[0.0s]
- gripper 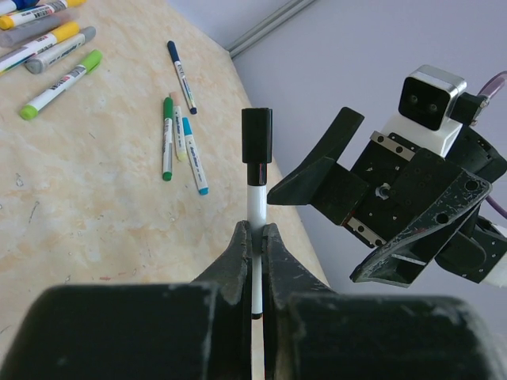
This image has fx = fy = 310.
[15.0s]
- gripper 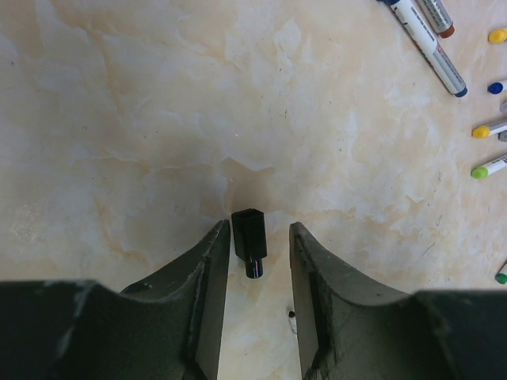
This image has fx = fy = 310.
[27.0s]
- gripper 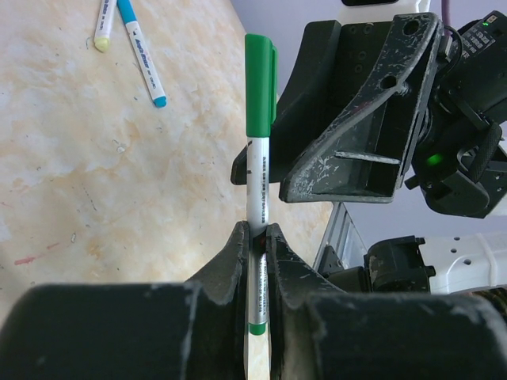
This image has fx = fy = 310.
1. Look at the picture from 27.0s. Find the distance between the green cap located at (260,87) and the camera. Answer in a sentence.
The green cap located at (260,87) appears at a camera distance of 129 mm.
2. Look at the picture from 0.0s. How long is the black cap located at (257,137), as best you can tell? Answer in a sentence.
The span of the black cap located at (257,137) along its longest direction is 23 mm.
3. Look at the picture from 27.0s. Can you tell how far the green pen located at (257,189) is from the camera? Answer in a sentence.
From where the picture was taken, the green pen located at (257,189) is about 139 mm away.
